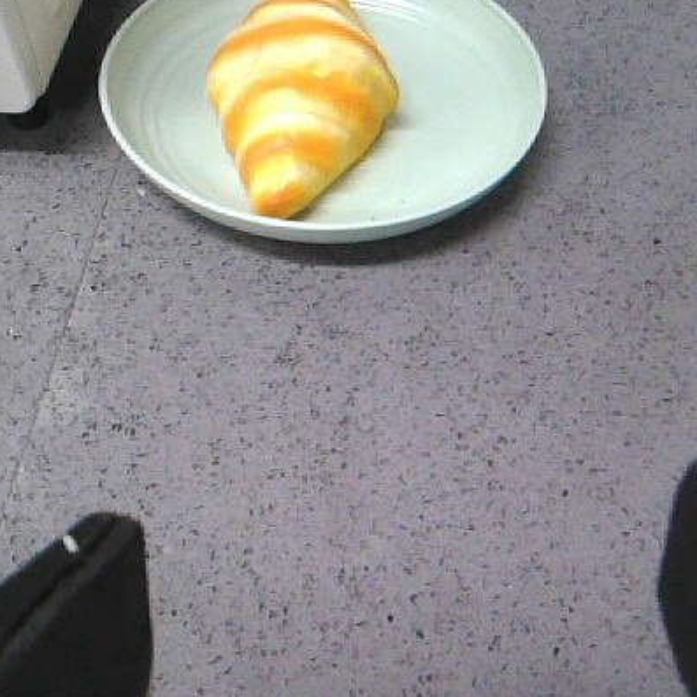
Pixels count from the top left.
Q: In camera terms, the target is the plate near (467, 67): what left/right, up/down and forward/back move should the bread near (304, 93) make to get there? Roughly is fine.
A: 7 cm to the right / 3 cm up / 7 cm forward
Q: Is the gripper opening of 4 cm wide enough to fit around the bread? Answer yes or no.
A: no
